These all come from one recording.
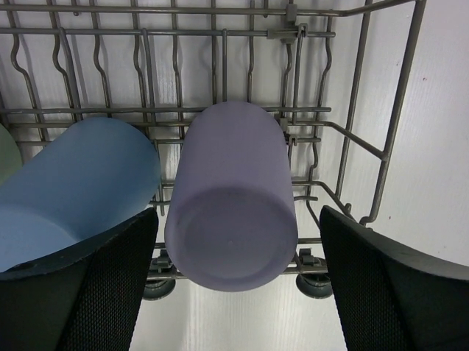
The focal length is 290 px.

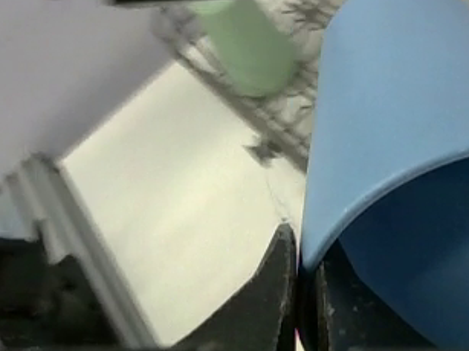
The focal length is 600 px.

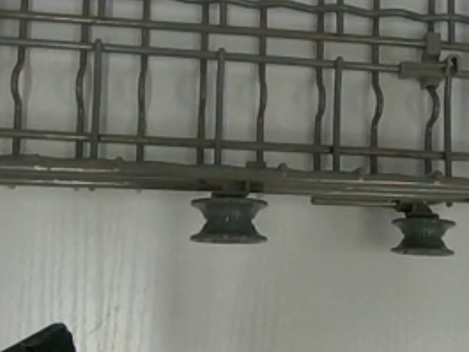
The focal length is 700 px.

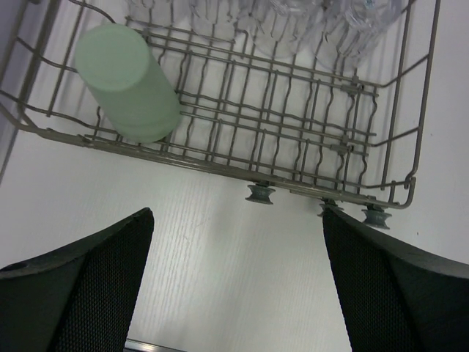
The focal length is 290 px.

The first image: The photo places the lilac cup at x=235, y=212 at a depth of 4.8 inches.
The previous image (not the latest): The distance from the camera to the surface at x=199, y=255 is 13.3 inches.
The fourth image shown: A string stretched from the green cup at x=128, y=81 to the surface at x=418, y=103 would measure 14.8 inches.
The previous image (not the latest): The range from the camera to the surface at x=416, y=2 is 14.3 inches.
